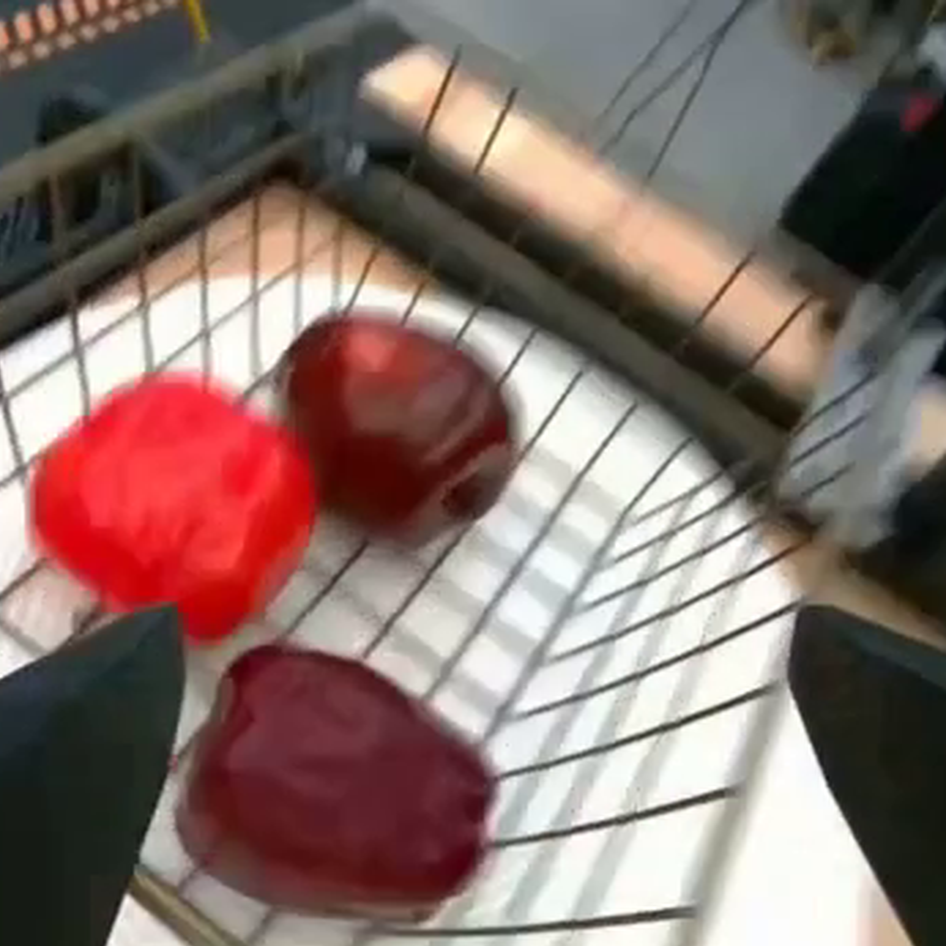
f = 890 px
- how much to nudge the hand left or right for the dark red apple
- 0.012 m to the left
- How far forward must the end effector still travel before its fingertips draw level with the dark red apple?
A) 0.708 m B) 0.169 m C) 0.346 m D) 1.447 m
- B)
